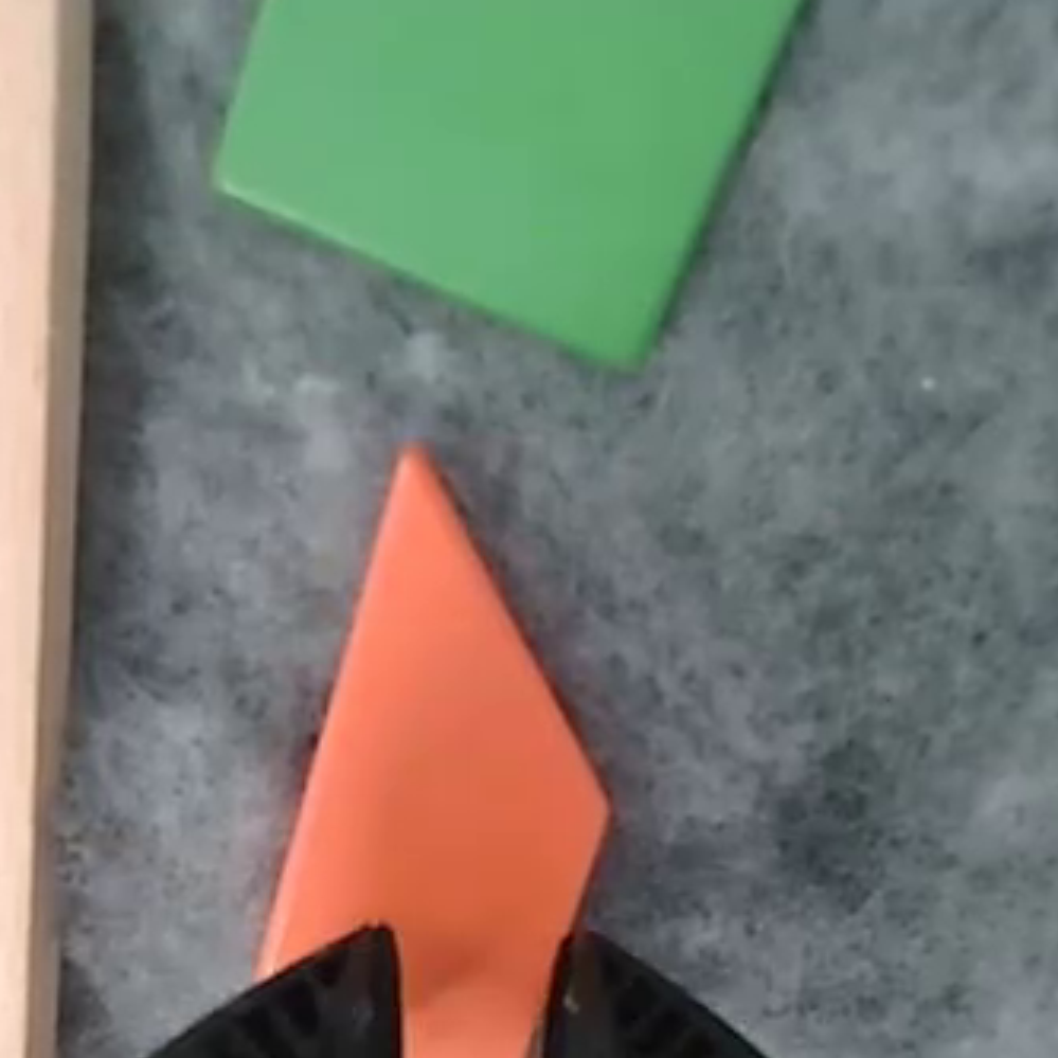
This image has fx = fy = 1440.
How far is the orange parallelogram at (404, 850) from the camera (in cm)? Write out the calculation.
Actual span ≈ 2.6 cm
Opposite edges: (297, 820), (581, 901)
Span in the image = √((581 − 297)² + (901 − 820)²) = 295 px
Depth = focal length × actual span / span in the image = 1440 × 2.6 / 295 = 12.7 cm
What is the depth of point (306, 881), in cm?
13.0
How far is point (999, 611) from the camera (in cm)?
12.6
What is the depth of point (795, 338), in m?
0.119
